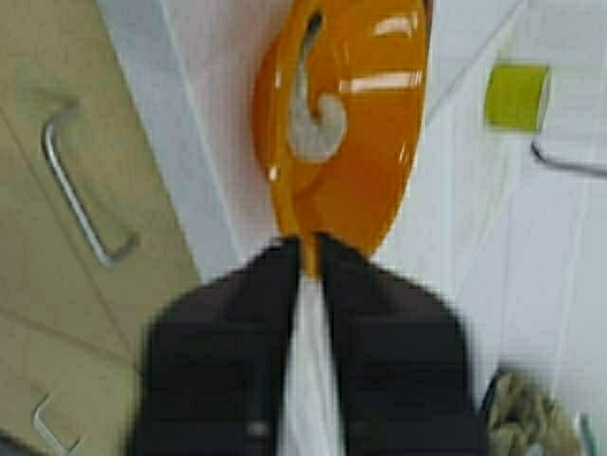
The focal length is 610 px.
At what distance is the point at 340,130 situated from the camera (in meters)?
0.343

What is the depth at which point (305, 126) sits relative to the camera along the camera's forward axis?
310mm

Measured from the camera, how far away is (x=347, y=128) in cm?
36.4

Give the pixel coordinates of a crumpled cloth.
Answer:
[521,408]

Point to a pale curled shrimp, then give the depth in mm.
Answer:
(318, 127), 325 mm

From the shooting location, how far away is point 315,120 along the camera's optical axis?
332 millimetres

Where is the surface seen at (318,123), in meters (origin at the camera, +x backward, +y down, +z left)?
(-0.331, -0.049, 0.007)

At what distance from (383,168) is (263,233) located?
0.094m

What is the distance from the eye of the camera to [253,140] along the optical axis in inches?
11.21

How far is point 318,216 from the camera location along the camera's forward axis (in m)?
0.343

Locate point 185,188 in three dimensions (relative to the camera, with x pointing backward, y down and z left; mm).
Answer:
(-280, -11, 67)

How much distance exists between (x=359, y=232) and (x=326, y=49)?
105 mm

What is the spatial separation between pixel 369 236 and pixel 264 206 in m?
0.075

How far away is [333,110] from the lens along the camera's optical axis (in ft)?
1.113

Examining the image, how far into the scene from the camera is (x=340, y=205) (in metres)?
0.356
